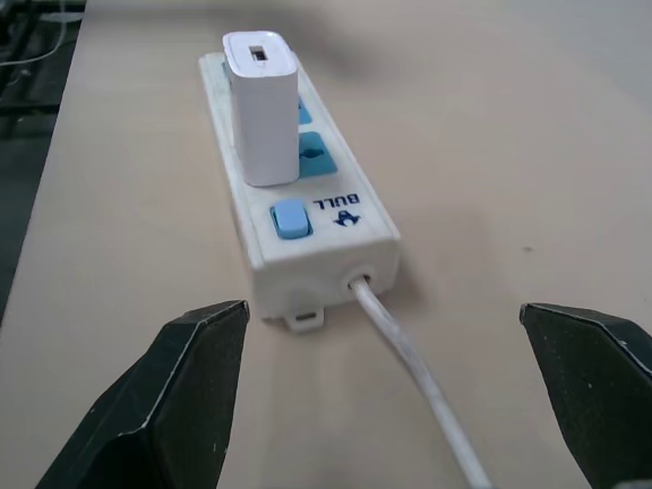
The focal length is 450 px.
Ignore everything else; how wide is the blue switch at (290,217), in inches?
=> 0.5 inches.
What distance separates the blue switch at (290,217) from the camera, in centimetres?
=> 16.5 centimetres.
